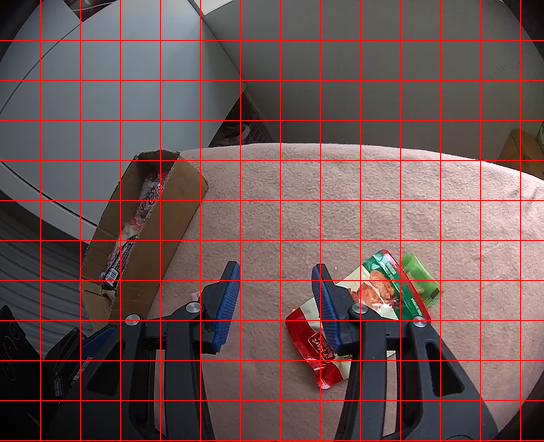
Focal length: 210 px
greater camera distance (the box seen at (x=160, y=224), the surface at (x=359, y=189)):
box seen at (x=160, y=224)
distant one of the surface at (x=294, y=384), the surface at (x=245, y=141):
surface at (x=245, y=141)
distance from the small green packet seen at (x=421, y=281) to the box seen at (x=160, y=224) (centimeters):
25.6
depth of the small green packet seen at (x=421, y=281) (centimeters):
12.2
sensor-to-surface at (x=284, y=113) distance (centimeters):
72.6
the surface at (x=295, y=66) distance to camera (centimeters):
51.9
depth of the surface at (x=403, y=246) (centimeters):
14.4
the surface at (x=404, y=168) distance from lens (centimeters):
16.8
